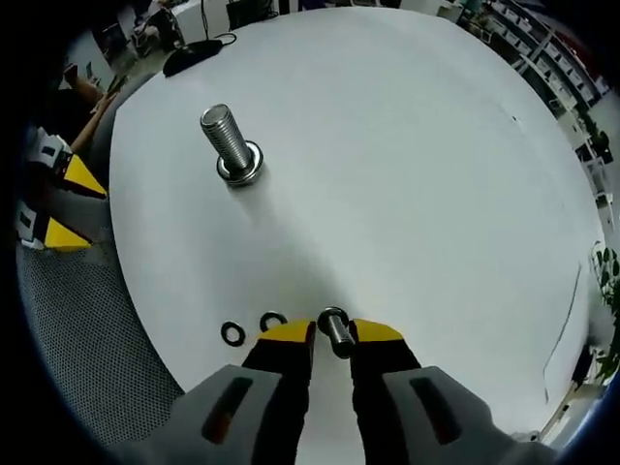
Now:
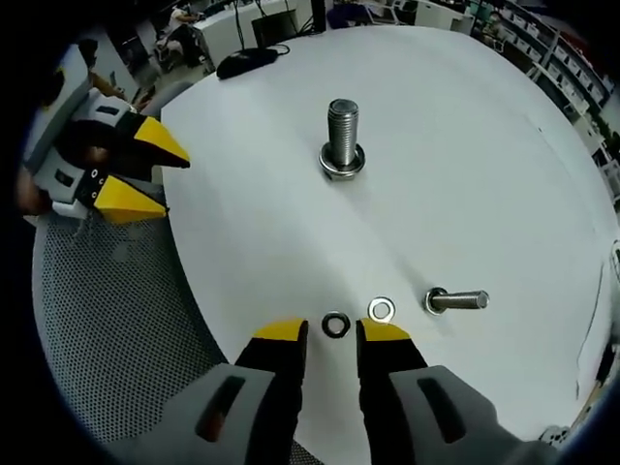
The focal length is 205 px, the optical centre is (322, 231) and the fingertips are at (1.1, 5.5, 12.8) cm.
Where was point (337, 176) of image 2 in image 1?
[232, 183]
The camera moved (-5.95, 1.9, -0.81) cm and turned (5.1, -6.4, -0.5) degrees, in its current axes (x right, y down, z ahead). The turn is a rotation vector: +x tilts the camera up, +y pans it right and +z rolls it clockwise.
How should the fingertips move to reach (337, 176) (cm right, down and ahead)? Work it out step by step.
Match in image 1: (232, 183)
Lens distortion: too large to triangulate
Depth by eye: about 16.1 cm
Right of the camera = (x - centre x) * depth / focal length = (337 - 322) * 16.1 / 205 = 1.2 cm
Down from the camera = (y - centre y) * depth / focal length = (176 - 231) * 16.1 / 205 = -4.3 cm
From the fingertips = (right, down, depth) - fingertips = (1.2, -4.3, 16.1) - (1.1, 5.5, 12.8) = (0.1, -9.8, 3.3) cm
Between the fingers? no
